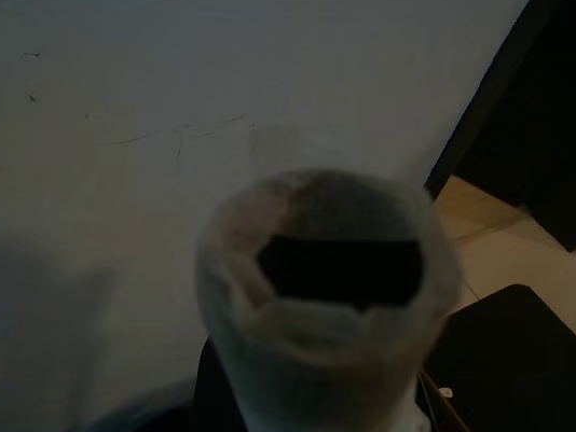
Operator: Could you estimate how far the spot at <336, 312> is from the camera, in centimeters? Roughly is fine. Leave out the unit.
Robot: 7
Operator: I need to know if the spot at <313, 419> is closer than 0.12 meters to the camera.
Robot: Yep.
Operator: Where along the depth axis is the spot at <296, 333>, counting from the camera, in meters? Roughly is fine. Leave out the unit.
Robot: 0.07
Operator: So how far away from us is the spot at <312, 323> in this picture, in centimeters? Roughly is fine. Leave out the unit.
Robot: 7
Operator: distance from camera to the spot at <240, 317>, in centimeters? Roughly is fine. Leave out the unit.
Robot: 7
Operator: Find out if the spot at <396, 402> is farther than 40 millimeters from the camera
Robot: Yep.
